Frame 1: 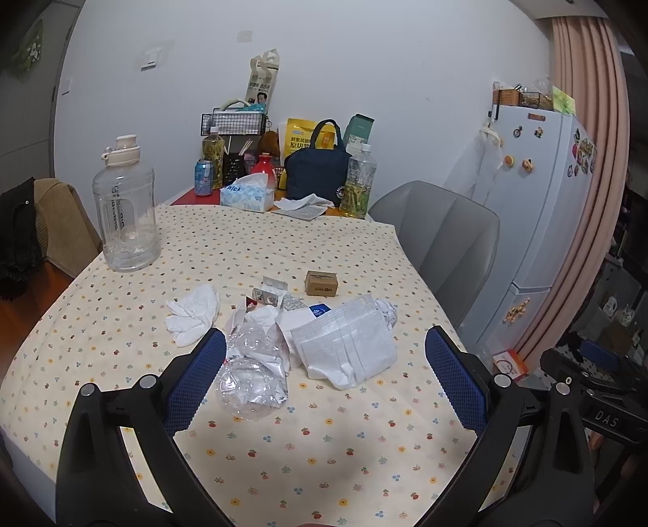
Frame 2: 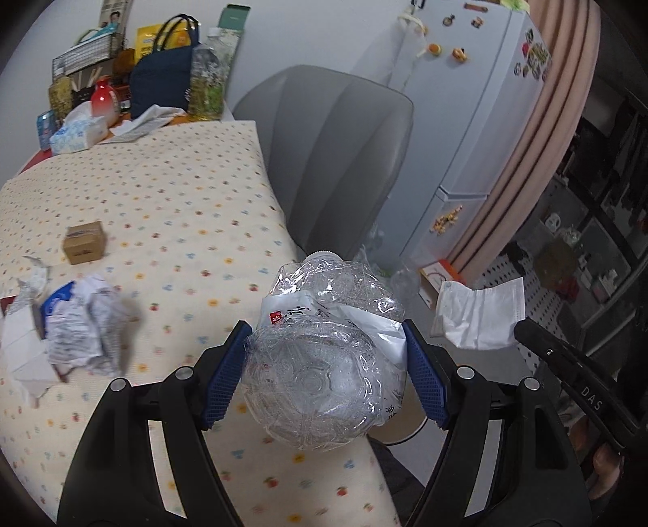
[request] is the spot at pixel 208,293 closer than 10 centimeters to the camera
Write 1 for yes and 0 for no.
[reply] 0
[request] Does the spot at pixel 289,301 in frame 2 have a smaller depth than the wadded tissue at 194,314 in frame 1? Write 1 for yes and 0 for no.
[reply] 1
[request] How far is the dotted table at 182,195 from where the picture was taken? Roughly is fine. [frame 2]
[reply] 27 centimeters
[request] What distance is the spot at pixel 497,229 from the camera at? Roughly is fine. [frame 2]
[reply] 106 centimeters
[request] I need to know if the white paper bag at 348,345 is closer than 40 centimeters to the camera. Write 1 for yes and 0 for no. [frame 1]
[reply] 1
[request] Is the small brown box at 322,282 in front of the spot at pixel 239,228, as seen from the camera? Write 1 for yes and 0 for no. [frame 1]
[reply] 1
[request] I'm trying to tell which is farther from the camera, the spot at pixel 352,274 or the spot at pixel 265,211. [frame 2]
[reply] the spot at pixel 265,211
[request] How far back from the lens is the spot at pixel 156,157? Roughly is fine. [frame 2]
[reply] 32 centimeters
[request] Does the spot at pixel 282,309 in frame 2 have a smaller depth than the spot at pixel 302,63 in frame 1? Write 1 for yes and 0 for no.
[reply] 1
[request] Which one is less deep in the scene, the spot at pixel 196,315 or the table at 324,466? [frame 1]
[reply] the table at 324,466
